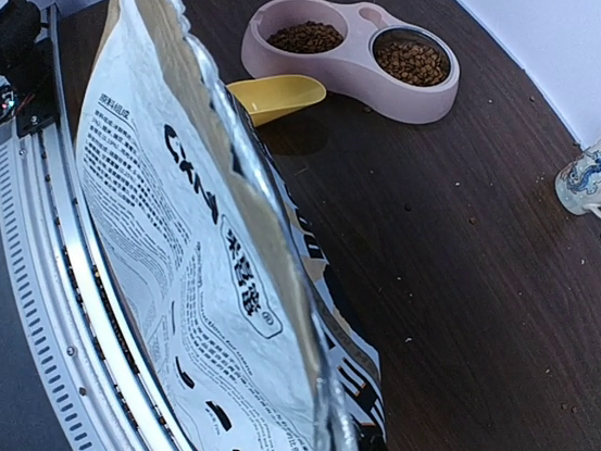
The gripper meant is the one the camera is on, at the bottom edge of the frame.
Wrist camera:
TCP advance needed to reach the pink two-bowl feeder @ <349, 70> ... 413 mm
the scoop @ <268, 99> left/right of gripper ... left
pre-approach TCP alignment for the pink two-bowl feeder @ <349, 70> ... left: 8 mm / up: 125 mm
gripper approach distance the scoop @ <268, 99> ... 360 mm
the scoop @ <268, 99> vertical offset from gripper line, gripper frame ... up: 90 mm
